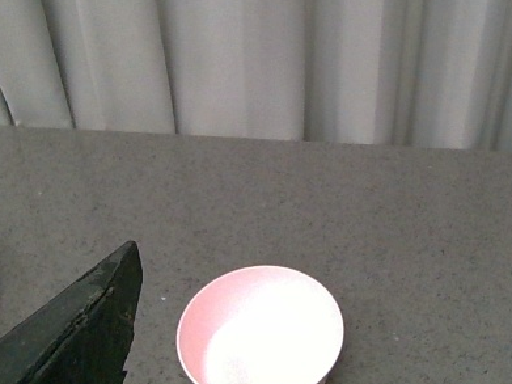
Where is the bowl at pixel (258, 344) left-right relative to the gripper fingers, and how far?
It comes to 1.7 in left.
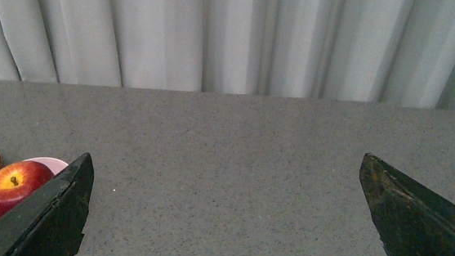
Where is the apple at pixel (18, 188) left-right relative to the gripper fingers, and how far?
It comes to 7.9 in left.
